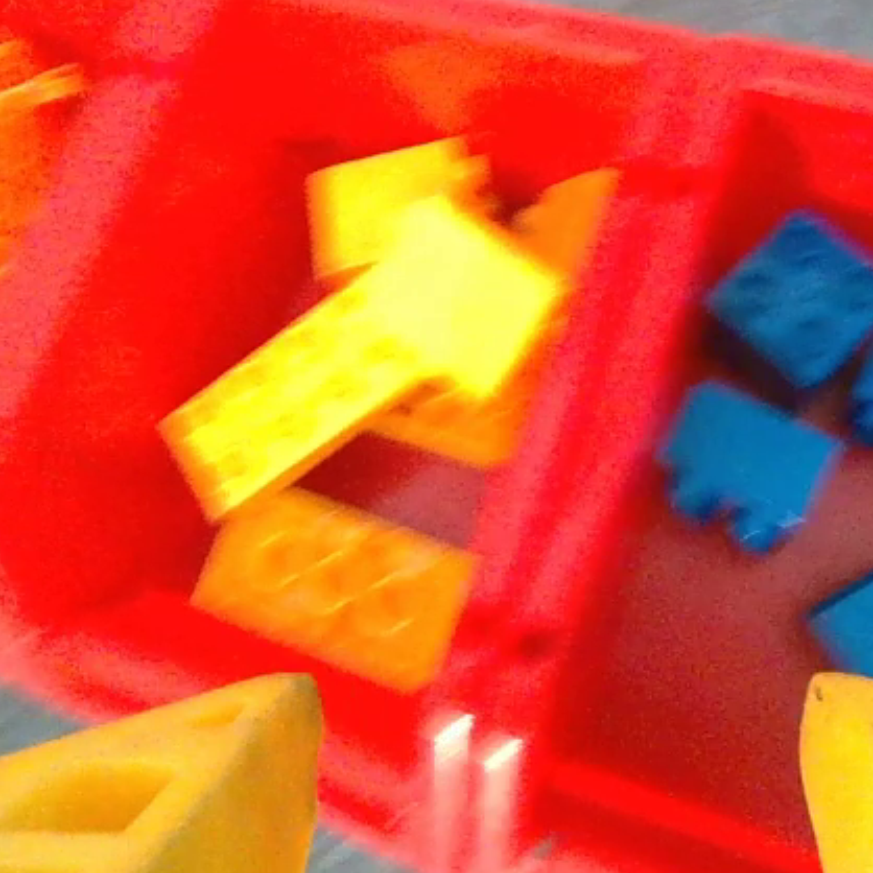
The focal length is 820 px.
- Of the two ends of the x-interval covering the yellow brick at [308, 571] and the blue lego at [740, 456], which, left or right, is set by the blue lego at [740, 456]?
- Right.
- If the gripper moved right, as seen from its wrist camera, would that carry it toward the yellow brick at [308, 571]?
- No.
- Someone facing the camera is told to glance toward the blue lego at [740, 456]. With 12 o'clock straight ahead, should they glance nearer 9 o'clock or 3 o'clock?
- 9 o'clock.
